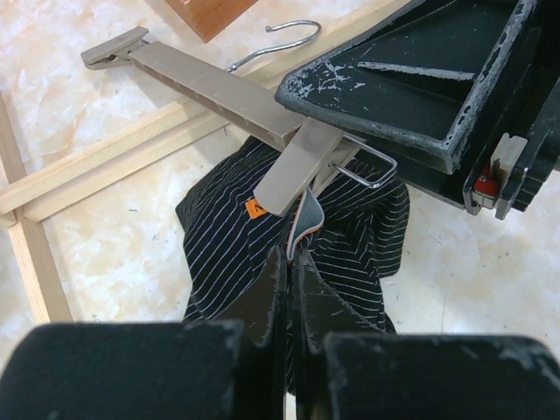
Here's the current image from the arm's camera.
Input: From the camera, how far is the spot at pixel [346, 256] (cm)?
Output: 24.0 centimetres, roughly.
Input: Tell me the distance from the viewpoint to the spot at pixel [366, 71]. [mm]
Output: I'd estimate 134 millimetres.
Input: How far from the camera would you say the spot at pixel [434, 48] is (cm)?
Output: That's 12.3 centimetres.
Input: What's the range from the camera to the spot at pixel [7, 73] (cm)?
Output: The camera is 36.0 centimetres from the spot at pixel [7, 73].
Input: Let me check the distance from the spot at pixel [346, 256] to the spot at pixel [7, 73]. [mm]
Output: About 359 millimetres.
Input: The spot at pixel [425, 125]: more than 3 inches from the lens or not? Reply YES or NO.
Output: YES
